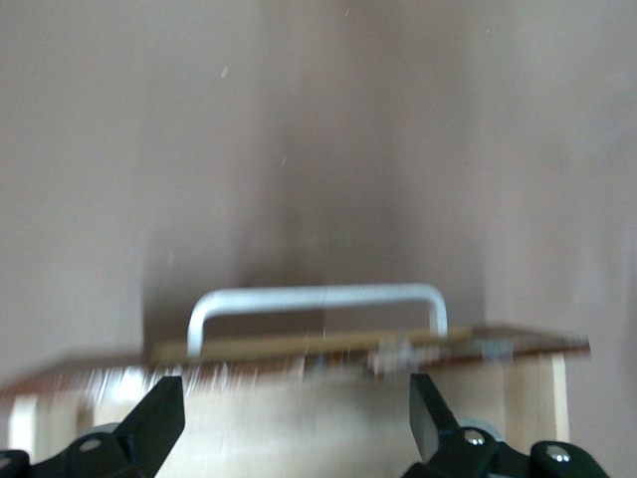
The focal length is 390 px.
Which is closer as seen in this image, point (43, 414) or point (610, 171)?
point (43, 414)

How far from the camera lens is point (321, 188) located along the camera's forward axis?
0.40 m

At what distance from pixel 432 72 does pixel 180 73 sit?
271 mm

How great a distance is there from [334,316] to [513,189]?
258 millimetres

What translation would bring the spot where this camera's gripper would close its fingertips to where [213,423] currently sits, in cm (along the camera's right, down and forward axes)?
(-6.3, 6.0, 9.6)

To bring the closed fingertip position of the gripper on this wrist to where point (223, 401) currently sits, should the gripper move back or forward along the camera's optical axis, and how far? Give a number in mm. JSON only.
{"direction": "forward", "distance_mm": 98}

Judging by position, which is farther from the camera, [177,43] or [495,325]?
[495,325]

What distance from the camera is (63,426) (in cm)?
22.1

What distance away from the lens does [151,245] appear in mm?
363

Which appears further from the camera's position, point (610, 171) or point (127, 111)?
point (610, 171)

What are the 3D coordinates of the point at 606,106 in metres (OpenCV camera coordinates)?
(0.362, -0.174, 0.485)

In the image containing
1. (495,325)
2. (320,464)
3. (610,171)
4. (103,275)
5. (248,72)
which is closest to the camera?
(320,464)

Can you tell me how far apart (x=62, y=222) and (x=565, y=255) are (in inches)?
21.45

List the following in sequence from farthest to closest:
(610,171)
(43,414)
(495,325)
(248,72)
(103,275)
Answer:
(610,171) > (495,325) > (248,72) > (103,275) > (43,414)

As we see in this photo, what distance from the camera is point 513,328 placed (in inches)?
17.50

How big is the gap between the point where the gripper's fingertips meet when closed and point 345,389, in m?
0.13

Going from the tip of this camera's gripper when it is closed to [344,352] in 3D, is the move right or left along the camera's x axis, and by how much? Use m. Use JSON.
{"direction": "right", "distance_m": 0.024}

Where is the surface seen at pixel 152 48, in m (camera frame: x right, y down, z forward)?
(-0.163, -0.188, 0.368)

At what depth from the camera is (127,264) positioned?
35.8cm

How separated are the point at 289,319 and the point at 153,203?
0.17 meters

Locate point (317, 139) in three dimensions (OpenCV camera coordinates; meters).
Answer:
(-0.005, -0.108, 0.401)

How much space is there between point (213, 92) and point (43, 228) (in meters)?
0.20

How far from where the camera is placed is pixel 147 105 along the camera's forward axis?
36.6cm

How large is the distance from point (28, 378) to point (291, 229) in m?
0.24

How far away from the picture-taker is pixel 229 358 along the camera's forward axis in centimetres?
22.5

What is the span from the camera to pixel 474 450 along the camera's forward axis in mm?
100

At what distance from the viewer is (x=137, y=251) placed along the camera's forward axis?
0.36 metres
